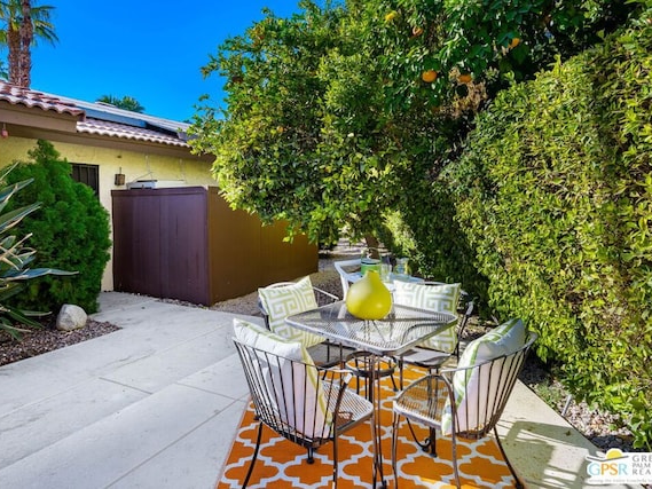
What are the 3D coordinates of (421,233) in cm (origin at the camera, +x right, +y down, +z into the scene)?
(126, -15, 538)

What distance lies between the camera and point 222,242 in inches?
302

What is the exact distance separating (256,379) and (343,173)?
2.83 metres

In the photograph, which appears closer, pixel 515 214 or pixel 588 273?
pixel 588 273

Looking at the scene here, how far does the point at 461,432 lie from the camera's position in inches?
98.6

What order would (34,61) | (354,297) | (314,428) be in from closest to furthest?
(314,428), (354,297), (34,61)

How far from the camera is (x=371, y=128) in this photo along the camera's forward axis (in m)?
4.90

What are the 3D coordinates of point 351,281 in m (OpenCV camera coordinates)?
(0.36, 0.52, 5.77)

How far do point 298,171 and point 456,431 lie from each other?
354 cm

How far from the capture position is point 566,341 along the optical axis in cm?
308

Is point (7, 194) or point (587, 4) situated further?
point (7, 194)

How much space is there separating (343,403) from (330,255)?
11540 millimetres

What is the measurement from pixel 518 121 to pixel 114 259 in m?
8.27

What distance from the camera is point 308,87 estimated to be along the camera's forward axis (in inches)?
208

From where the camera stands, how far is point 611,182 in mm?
2408

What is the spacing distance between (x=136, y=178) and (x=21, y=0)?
9219 millimetres

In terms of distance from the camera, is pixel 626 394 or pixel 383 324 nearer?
pixel 626 394

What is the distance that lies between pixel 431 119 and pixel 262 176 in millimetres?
2272

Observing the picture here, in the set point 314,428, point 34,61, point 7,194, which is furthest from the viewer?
point 34,61

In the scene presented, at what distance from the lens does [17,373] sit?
4462 millimetres

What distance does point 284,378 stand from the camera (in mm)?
2366

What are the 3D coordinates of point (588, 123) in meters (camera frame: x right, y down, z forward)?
(1.67, -0.77, 2.58)

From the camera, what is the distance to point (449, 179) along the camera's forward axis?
4573mm
